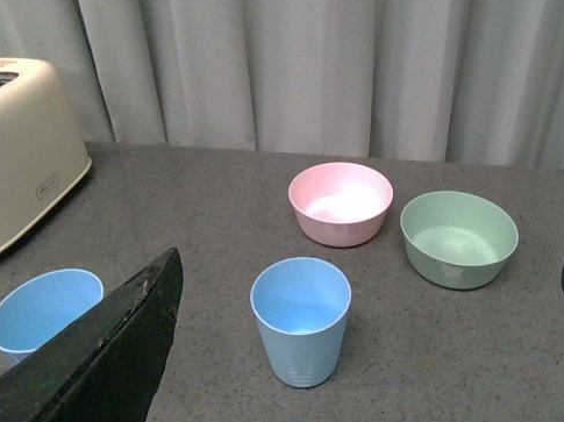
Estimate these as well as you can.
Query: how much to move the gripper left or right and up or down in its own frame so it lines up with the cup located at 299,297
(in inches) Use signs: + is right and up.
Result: (-1.2, -9.3)
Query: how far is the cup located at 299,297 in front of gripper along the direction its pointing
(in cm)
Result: 21.1
